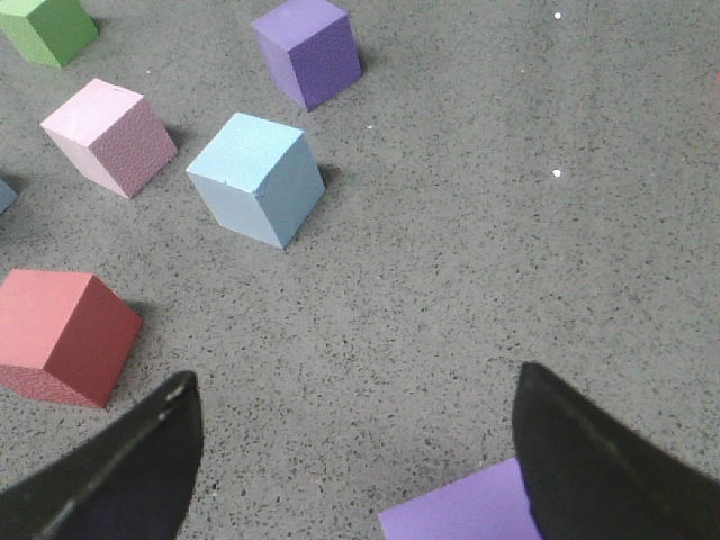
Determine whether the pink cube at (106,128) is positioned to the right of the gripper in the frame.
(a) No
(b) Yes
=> a
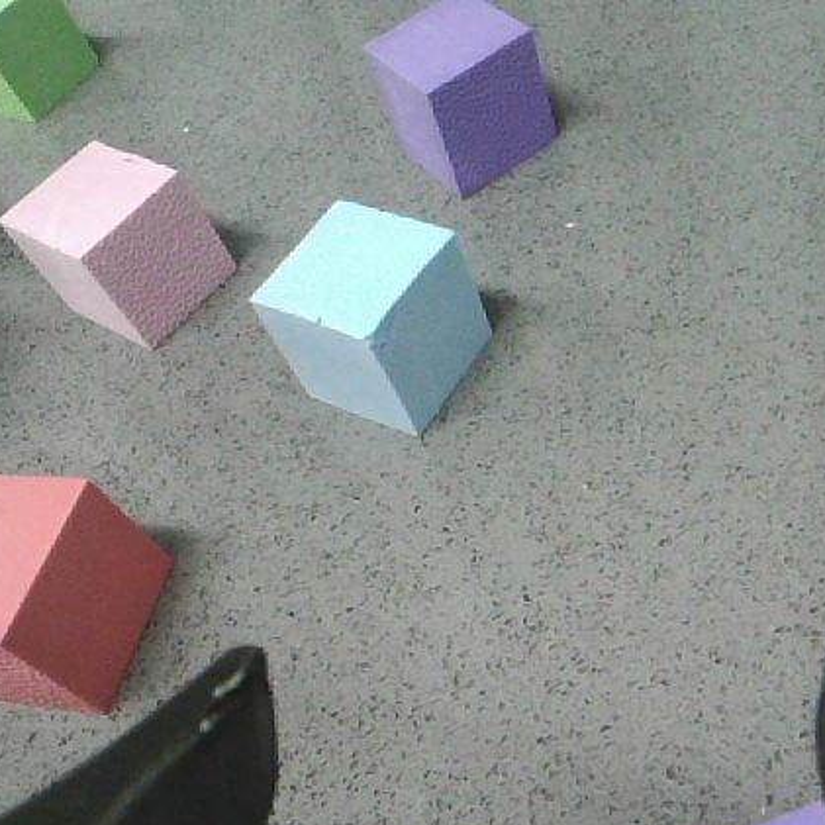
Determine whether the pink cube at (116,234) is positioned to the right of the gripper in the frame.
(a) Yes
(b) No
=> b
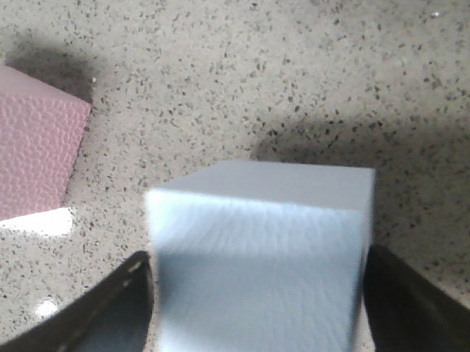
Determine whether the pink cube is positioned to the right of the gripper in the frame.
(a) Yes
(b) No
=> b
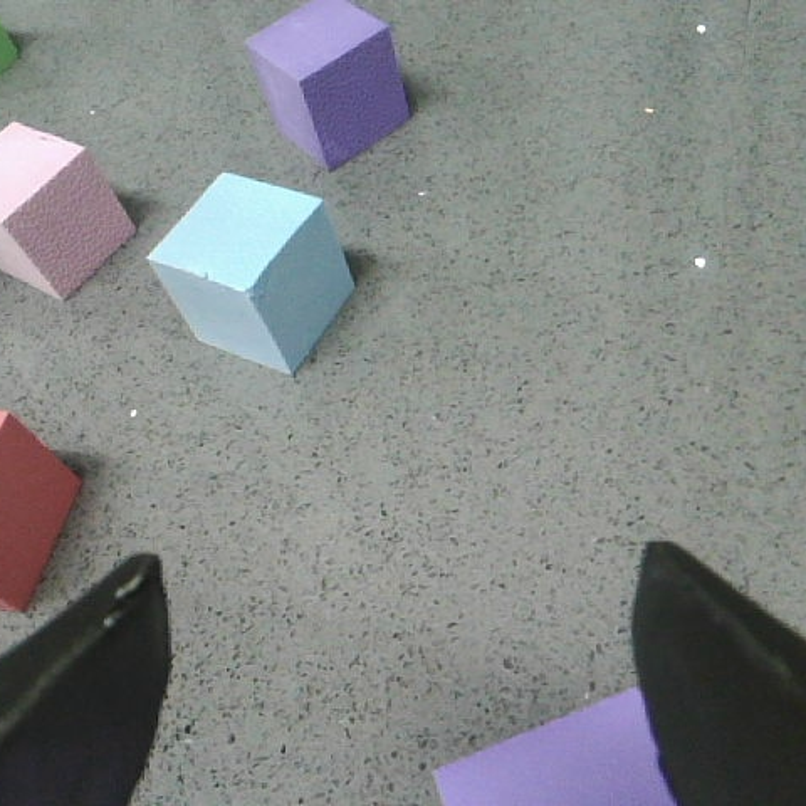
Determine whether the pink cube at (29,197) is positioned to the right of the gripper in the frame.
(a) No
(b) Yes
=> a
